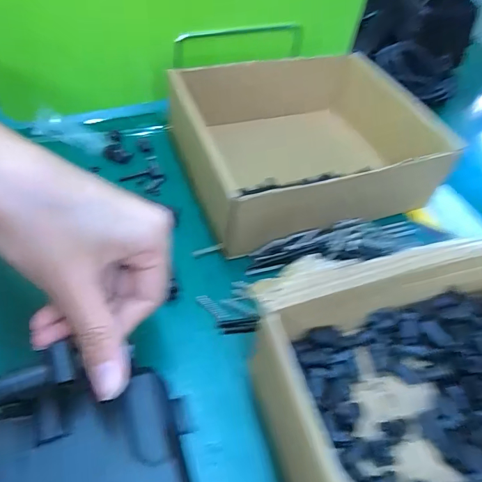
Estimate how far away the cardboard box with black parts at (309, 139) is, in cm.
37.1
